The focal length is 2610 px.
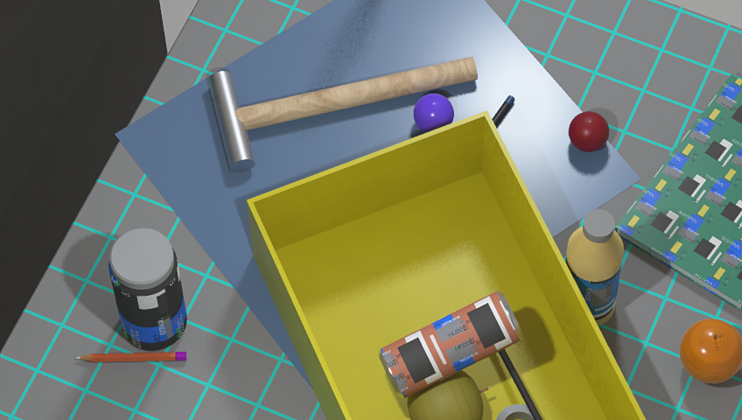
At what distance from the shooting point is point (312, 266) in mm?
2675

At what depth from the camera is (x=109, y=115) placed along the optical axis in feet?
10.883

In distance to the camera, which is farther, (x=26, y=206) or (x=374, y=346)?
(x=26, y=206)

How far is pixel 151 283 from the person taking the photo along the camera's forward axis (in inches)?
98.70

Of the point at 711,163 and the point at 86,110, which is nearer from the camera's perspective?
the point at 711,163

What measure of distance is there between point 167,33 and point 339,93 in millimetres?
861

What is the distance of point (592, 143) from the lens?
8.881 ft

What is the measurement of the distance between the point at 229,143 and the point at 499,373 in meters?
0.376

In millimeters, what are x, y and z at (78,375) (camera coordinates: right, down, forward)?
(-294, 167, 2625)

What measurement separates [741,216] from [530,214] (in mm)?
242

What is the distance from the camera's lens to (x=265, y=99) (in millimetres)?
2773

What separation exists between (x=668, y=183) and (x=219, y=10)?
0.524 m

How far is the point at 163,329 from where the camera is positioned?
259.4 cm

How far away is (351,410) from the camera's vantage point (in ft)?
8.528

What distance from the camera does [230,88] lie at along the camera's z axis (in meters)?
2.751

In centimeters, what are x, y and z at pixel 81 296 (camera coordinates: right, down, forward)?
(-29.5, 8.8, 266.7)

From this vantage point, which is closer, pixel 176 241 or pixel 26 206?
pixel 176 241
